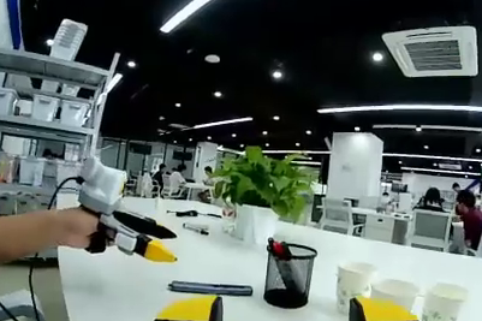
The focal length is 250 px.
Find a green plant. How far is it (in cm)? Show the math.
Position in the image: (254, 179)
Endpoints: (221, 166), (310, 191)
Size in the image = √((310 - 221)² + (191 - 166)²) = 92 px
Real size ≈ 32.7 cm
Distance = focal length · real size / size in the image = 250 · 32.7 / 92 = 88.9 cm
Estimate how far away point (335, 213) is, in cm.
357.0
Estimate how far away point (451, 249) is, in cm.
229.0
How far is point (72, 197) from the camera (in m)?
1.097
